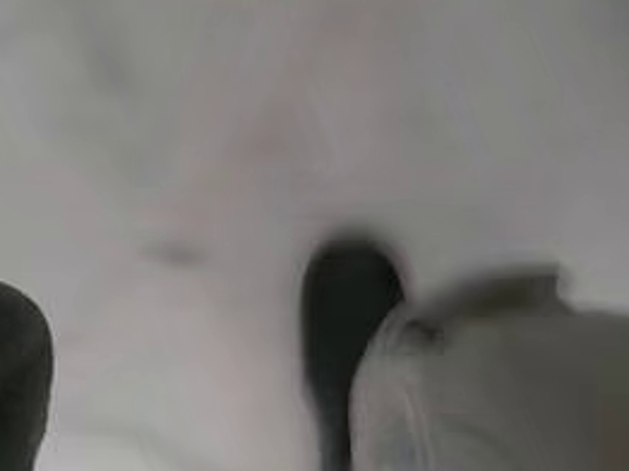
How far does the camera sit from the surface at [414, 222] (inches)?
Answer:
23.7
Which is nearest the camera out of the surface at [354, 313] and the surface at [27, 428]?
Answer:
surface at [27, 428]
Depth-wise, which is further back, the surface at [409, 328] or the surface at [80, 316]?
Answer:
surface at [80, 316]
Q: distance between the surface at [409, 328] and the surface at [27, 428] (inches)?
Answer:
8.1
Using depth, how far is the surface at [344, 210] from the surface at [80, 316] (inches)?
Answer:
7.1
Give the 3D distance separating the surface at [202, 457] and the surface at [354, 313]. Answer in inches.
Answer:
5.3
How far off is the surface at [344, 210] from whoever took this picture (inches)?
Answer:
23.7
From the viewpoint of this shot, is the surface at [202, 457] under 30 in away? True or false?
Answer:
True.
